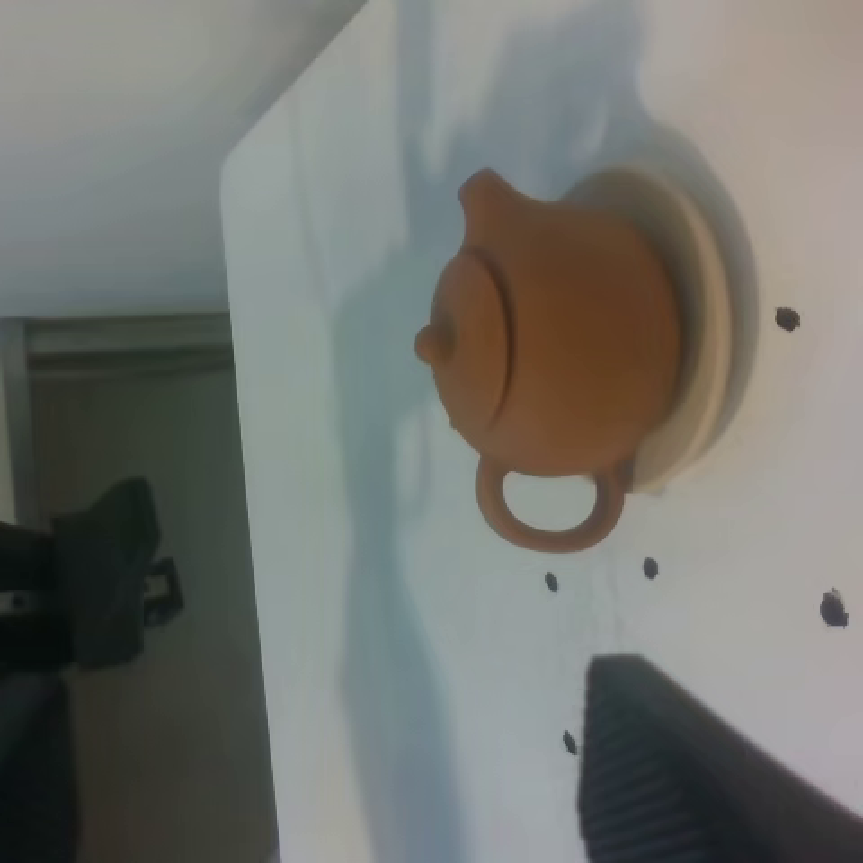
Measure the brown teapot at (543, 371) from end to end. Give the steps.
Real span: about 10.6 cm
Edges: (496, 531), (591, 210)
Apparent span = sqrt((591 - 496)^2 + (531 - 210)^2) = 335 px
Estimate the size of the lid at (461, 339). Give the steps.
Real span: about 5.8 cm
Edges: (458, 254), (466, 439)
Apparent span = sqrt((466 - 458)^2 + (439 - 254)^2) = 185 px
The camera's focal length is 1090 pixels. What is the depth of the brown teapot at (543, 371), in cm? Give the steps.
Depth = focal length * real span / apparent span = 1090 * 10.6 / 335 = 34.5 cm
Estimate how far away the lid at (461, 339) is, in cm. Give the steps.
Depth = focal length * real span / apparent span = 1090 * 5.8 / 185 = 34.2 cm
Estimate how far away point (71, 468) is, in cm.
112.5
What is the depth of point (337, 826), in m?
0.646
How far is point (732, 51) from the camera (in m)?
0.346
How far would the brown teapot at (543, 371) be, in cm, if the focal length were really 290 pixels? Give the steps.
Depth = focal length * real span / apparent span = 290 * 10.6 / 335 = 9.2 cm
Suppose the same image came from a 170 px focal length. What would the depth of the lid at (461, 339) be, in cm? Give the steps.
Depth = focal length * real span / apparent span = 170 * 5.8 / 185 = 5.3 cm
